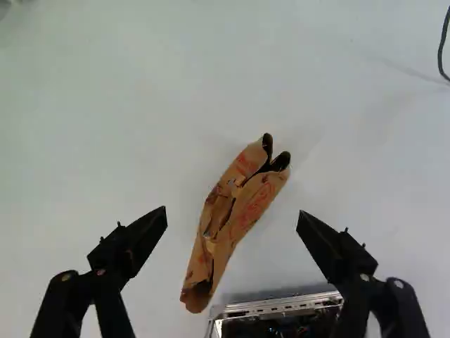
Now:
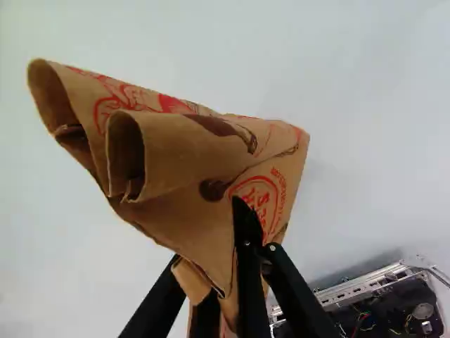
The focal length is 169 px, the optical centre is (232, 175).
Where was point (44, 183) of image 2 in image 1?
[40, 129]
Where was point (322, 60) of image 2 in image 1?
[327, 108]
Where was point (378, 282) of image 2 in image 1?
[322, 303]
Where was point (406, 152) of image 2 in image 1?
[371, 201]
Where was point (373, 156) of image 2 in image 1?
[345, 197]
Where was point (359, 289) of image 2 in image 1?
[305, 305]
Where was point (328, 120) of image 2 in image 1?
[319, 156]
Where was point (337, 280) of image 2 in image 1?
[288, 295]
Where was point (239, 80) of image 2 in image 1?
[257, 100]
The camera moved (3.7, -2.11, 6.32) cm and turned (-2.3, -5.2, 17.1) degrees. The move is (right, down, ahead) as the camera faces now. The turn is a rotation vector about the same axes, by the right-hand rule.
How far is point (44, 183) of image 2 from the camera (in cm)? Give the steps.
Same point in image 1: (40, 129)
Lens distortion: too large to triangulate
Depth by eye ≈ 78.6 cm
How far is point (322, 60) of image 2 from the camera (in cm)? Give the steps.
Same point in image 1: (327, 108)
Lens distortion: small
Without the rotation = (327, 108) rotated by (2.3, 5.2, -17.1) degrees = (323, 67)
Shift in y = 67 - 60 = 7 px, too small to triangulate
Depth by eye ≈ 52.6 cm
